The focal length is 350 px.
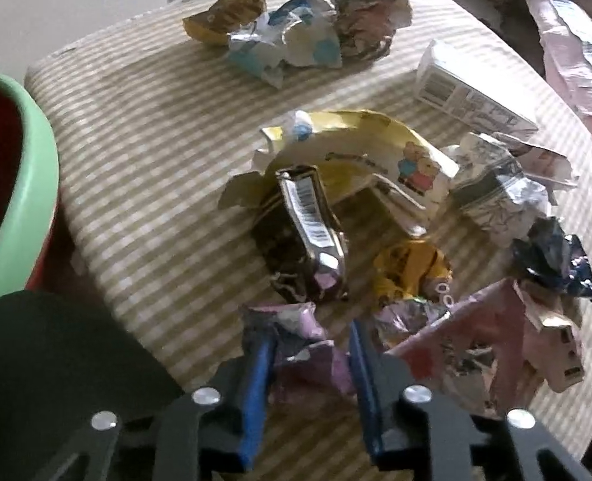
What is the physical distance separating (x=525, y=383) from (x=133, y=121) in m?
0.309

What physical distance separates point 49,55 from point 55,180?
15.9cm

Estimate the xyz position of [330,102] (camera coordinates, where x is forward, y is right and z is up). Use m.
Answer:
(0.236, 0.024, 0.100)

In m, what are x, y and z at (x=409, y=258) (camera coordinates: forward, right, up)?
(0.164, 0.056, -0.009)

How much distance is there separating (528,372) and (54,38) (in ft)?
2.130

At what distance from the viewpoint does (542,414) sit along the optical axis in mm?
167

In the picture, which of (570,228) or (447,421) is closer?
(447,421)

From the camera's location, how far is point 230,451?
6.2cm

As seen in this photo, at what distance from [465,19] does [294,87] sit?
330 mm

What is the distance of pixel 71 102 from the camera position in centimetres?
19.9

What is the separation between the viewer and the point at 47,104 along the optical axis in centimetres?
19.4

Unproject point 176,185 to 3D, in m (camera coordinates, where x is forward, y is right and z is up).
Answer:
(0.188, -0.068, 0.032)

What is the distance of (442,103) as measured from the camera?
9.86 inches

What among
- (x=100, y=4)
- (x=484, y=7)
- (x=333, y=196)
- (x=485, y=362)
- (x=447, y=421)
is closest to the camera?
(x=447, y=421)

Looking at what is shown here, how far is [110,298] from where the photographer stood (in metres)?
0.156

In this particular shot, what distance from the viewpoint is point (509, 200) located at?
0.181 m

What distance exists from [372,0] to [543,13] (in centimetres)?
106.8

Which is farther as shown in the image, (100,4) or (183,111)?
(100,4)

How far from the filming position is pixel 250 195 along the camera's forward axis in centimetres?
17.1

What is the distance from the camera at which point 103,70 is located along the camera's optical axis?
21.6cm

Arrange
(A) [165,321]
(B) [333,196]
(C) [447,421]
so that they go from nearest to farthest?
1. (C) [447,421]
2. (A) [165,321]
3. (B) [333,196]

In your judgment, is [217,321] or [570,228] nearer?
[217,321]

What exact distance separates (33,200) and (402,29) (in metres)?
0.363
